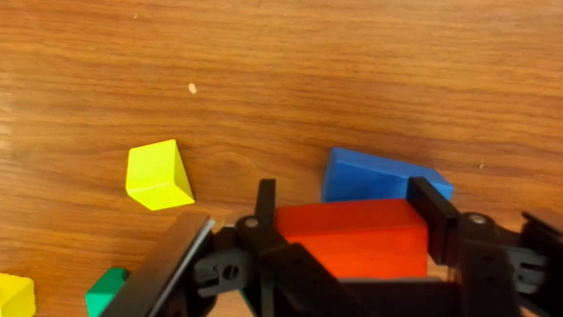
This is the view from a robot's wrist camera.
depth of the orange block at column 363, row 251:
14.6 cm.
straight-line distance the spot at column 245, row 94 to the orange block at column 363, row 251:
11.2 cm.
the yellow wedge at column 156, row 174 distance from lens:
20.4 cm.
